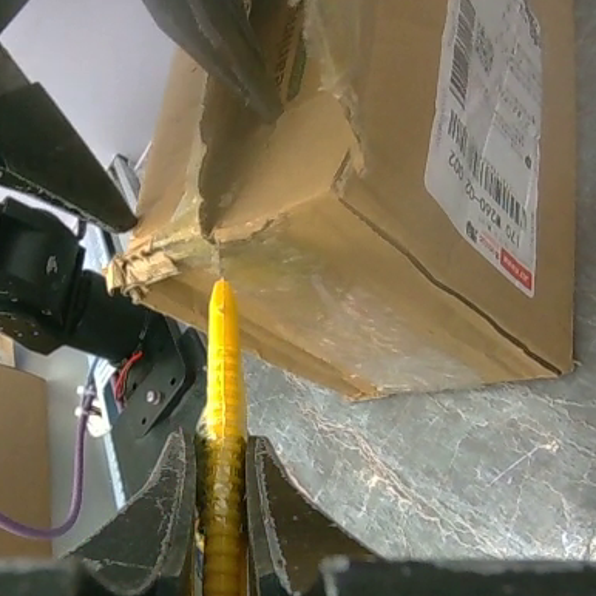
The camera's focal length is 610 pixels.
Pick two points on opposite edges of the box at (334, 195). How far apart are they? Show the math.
Real span ≈ 17.1 cm
Endpoints: (141, 195), (573, 195)
Span in pixels = 573 − 141 = 432 px
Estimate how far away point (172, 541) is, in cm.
8.5
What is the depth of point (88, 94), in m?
0.672
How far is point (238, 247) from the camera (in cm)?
18.4
